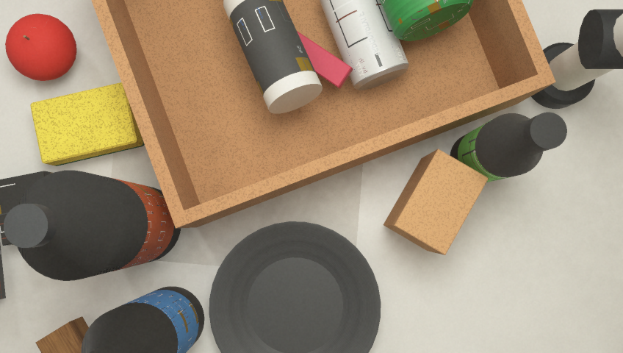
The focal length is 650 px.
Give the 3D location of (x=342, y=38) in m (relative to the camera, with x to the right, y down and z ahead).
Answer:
(0.034, -0.151, 0.708)

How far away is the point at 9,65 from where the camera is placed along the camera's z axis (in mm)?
760

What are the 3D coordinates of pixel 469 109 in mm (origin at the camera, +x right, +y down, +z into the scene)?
(155, -65, 637)

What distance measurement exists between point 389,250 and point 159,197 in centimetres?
26.6

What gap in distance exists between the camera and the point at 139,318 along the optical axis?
54.7 centimetres

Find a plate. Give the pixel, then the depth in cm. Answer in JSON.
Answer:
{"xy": [294, 293], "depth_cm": 73.8}

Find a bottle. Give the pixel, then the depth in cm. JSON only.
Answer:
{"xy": [510, 144], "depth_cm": 57.6}

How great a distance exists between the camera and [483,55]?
0.760 metres

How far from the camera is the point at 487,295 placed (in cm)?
74.3

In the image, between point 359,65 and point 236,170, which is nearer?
point 359,65

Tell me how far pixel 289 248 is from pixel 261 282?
1.95 inches

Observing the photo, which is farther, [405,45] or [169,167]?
[405,45]

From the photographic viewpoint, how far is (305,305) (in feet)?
2.420

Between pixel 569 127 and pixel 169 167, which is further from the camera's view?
pixel 569 127

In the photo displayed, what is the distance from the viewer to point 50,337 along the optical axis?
696 mm

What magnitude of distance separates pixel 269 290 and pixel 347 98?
9.42 inches

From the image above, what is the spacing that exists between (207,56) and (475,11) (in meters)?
0.314

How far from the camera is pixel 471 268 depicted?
0.746m

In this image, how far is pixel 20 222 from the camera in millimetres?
437

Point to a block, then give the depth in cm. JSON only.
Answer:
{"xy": [326, 62], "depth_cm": 69.9}
